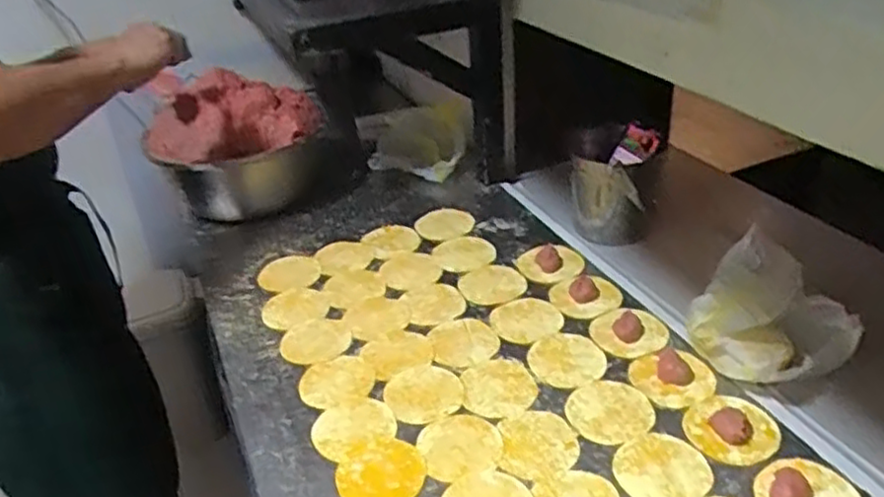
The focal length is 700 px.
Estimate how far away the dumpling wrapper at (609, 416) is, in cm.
71.5
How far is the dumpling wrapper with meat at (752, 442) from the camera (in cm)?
68.1
